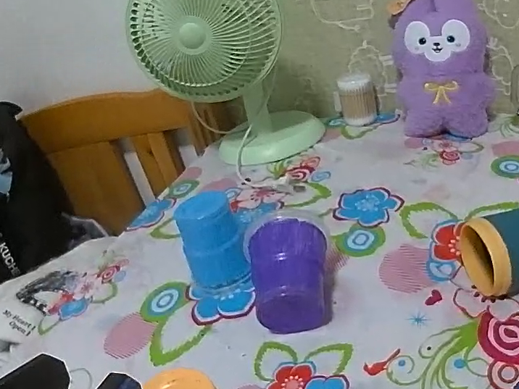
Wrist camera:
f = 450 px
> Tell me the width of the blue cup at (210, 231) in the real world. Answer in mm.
Around 56 millimeters.
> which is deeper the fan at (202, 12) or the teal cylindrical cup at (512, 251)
The fan.
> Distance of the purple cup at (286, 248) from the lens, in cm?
Around 34.6 centimeters.
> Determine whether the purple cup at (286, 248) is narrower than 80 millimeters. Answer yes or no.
Yes.
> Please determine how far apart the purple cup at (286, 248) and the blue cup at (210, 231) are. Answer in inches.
Around 3.3 inches.
